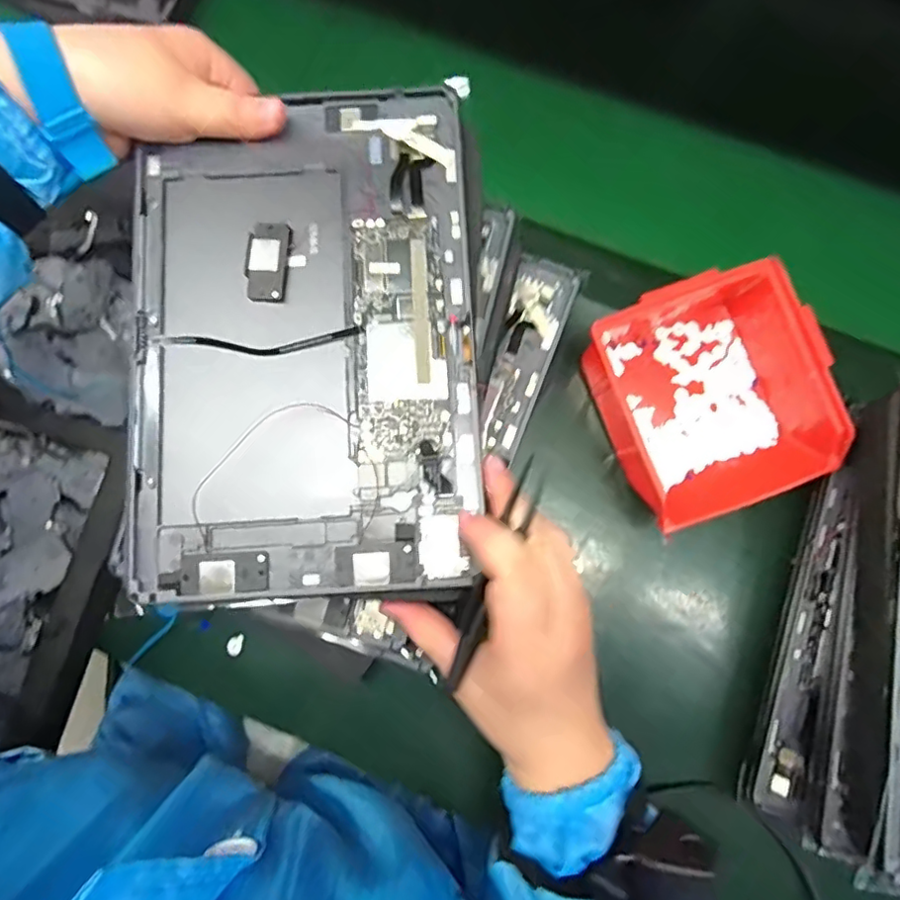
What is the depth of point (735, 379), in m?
0.33
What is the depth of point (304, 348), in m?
0.28
